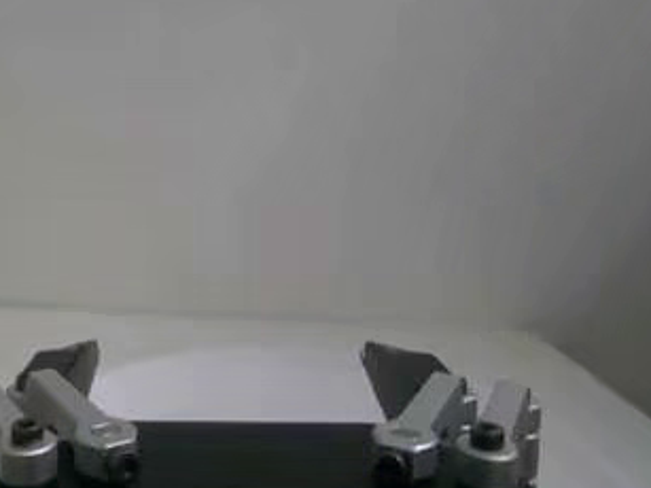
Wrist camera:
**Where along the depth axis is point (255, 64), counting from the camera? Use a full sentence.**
The range from the camera to point (255, 64) is 66.3 centimetres.

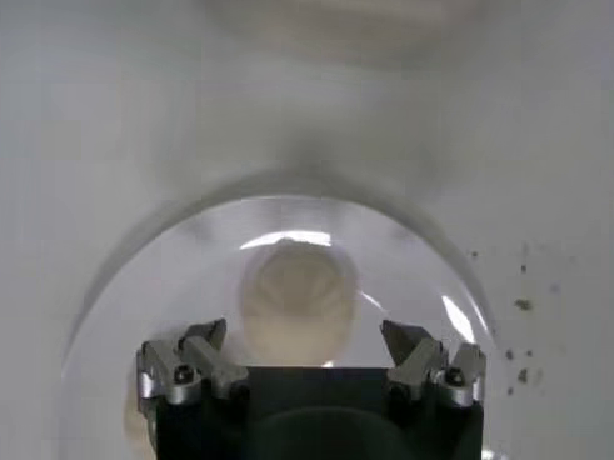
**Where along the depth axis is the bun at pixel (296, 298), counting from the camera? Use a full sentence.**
The range from the camera to the bun at pixel (296, 298) is 30.5 centimetres.

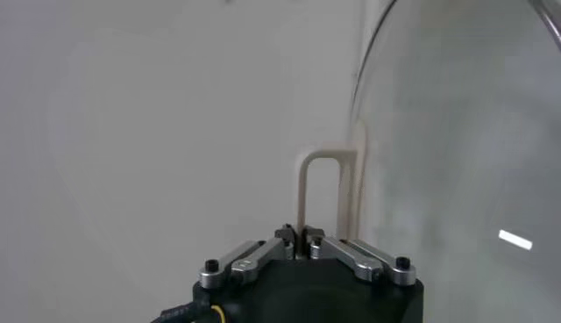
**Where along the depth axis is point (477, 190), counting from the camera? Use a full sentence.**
The range from the camera to point (477, 190) is 19.1 centimetres.

